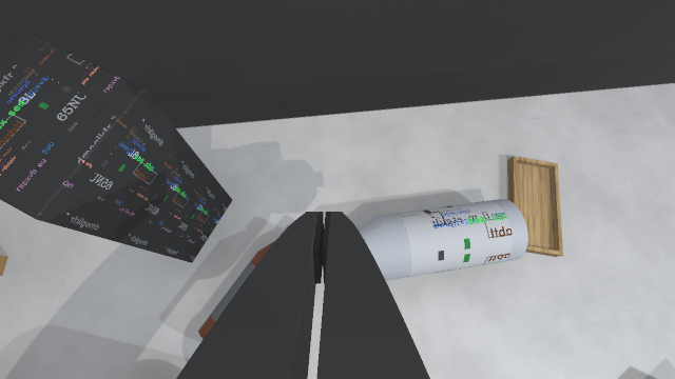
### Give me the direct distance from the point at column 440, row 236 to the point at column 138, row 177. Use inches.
9 inches

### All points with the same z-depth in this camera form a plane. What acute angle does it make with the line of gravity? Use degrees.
72 degrees

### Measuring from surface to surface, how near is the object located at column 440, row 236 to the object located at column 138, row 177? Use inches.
4 inches

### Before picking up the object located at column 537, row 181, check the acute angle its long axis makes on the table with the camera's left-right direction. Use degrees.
81 degrees

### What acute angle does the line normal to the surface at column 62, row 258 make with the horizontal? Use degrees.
90 degrees

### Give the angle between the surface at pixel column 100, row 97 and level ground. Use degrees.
0 degrees

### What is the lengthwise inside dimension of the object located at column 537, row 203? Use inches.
4 inches

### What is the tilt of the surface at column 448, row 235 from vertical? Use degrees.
88 degrees

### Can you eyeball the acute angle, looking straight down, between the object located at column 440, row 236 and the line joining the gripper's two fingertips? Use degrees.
9 degrees

